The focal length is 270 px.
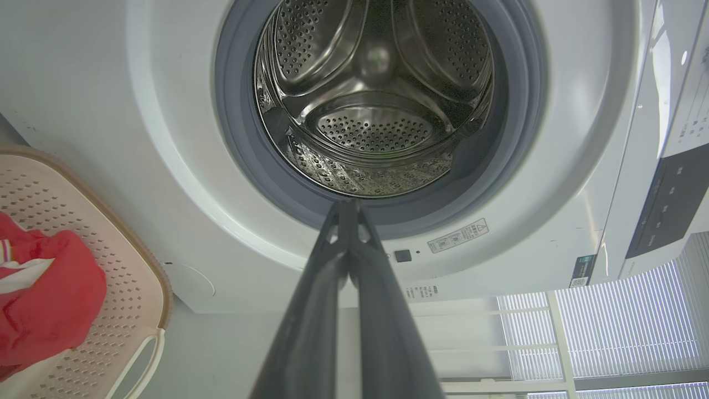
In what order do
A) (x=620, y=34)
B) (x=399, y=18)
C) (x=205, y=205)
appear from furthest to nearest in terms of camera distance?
1. (x=399, y=18)
2. (x=205, y=205)
3. (x=620, y=34)

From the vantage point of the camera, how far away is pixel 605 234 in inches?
13.23

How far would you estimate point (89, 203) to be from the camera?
0.307 m

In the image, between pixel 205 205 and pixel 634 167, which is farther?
pixel 205 205

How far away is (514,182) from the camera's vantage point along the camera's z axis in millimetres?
321

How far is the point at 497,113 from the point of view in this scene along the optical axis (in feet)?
1.024

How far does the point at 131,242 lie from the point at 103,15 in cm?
26.2

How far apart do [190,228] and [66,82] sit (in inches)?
8.49

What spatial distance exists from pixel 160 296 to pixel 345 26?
1.954 feet

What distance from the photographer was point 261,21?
23.8 centimetres

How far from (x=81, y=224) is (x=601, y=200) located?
24.49 inches

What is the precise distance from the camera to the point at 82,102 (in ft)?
0.917

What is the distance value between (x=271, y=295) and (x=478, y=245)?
352 mm

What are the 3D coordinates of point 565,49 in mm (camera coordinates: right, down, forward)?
(190, -127, 234)

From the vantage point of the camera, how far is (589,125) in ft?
0.885

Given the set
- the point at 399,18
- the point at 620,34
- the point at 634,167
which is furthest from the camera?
the point at 399,18

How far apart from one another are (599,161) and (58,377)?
719 millimetres

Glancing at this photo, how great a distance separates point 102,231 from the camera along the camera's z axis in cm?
33.0

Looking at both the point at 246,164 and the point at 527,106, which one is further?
the point at 246,164

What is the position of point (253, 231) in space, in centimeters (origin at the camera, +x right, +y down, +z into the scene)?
(-14.8, 6.0, 40.6)

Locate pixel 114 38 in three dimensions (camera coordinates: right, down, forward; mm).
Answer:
(-218, -141, 238)

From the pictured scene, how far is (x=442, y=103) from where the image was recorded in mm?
655

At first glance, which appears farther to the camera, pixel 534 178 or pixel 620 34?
pixel 534 178
